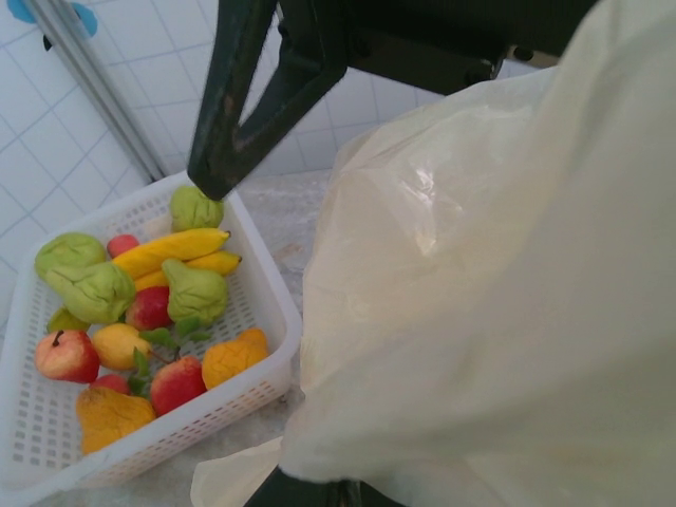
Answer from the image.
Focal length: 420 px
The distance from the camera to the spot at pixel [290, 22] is 12.1 cm.
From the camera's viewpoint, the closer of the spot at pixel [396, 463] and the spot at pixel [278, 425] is the spot at pixel [396, 463].
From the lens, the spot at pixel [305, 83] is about 12.8 cm away.
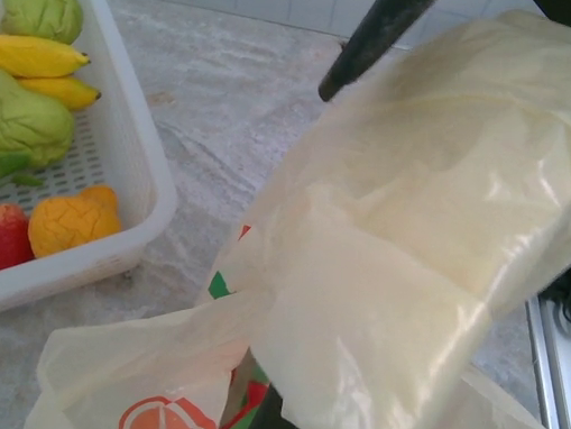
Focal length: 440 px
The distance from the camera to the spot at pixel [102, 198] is 36.1 cm.
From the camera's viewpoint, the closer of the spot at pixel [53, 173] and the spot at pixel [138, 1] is the spot at pixel [53, 173].
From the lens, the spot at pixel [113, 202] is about 37.1 cm away.
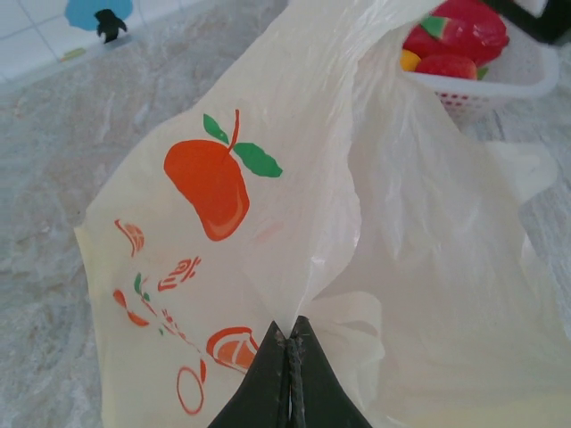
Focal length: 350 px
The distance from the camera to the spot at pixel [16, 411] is 30.2 cm.
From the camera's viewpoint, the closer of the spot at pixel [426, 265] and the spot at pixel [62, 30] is the spot at pixel [426, 265].
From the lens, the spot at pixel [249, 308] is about 20.4 cm away.
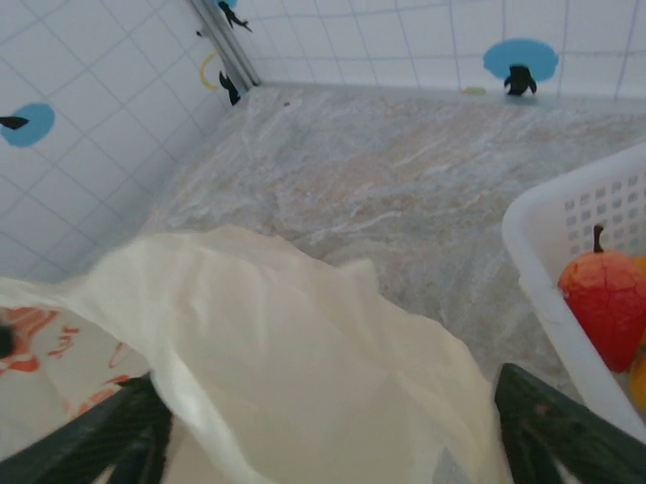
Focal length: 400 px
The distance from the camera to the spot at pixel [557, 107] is 45.9 cm.
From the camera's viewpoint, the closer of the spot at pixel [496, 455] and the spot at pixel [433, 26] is the spot at pixel [496, 455].
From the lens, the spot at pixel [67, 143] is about 66.6 cm away.
